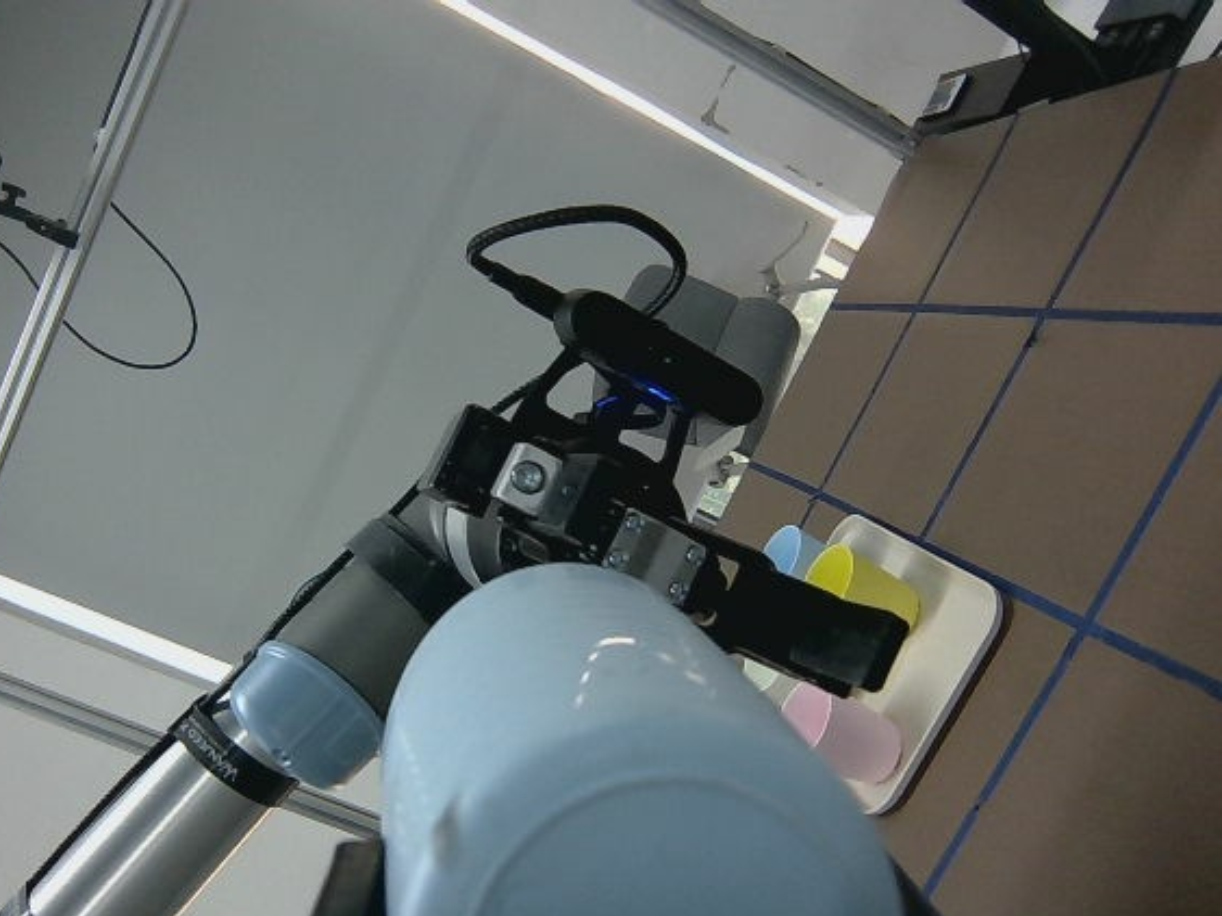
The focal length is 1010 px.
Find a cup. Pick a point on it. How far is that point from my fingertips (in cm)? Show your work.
Where the fingertips would meet: at (606, 884), depth ≈ 16.0 cm
Cup: at (858, 739), depth ≈ 83.4 cm
Ahead = object depth − fingertip depth = 83.4 − 16.0 = 67.4 cm
Right of the fingertips ≈ 25.8 cm
Down from the fingertips ≈ 12.2 cm
Total distance = √(ahead² + right² + down²) = √(67.4² + 25.8² + 12.2²) = 73.2 cm
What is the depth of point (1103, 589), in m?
0.725
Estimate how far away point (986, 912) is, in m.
0.702
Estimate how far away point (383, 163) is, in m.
2.272
